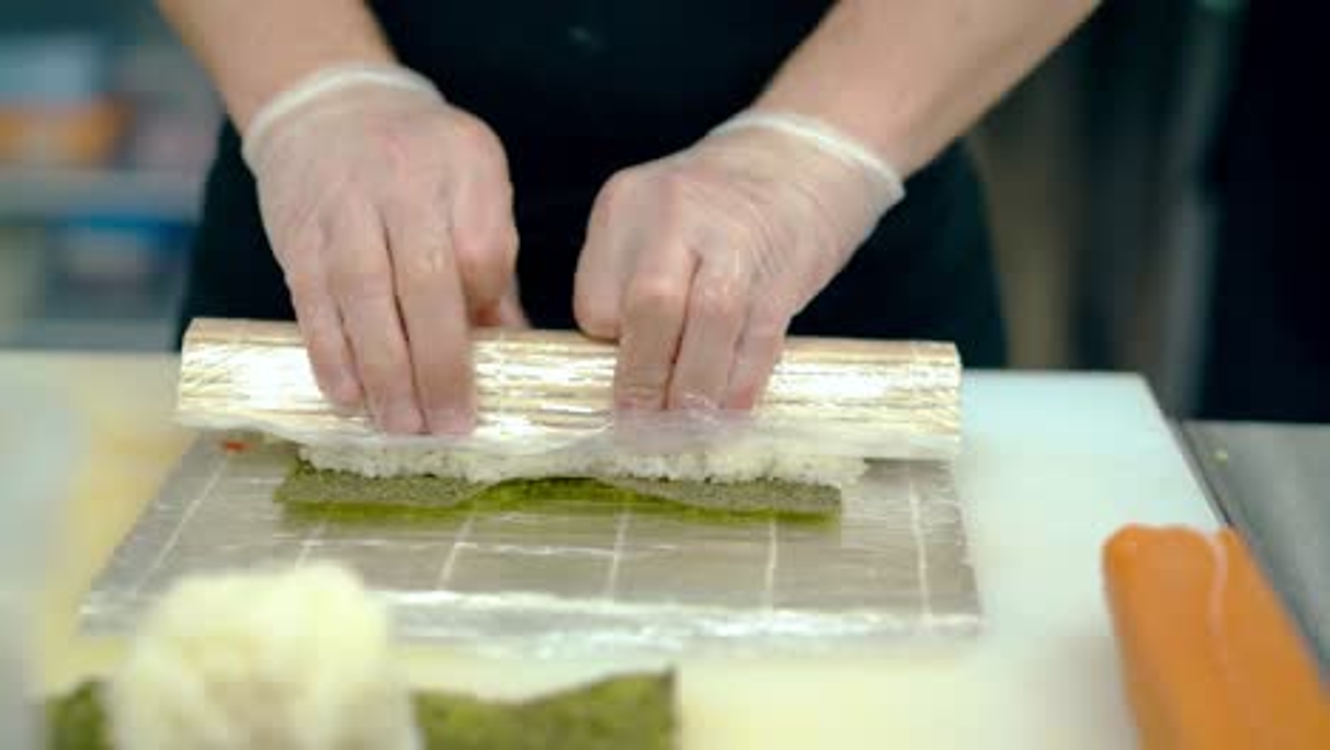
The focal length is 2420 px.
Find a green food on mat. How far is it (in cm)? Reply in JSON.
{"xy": [549, 490], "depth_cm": 83.4}
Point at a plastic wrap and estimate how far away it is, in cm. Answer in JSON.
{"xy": [578, 563], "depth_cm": 79.0}
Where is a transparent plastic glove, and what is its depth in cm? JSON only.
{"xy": [387, 237], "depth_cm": 85.0}
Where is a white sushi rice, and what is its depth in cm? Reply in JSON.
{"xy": [592, 467], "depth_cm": 83.3}
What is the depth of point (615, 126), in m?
0.993
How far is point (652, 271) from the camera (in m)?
0.827
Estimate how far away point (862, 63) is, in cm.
90.3
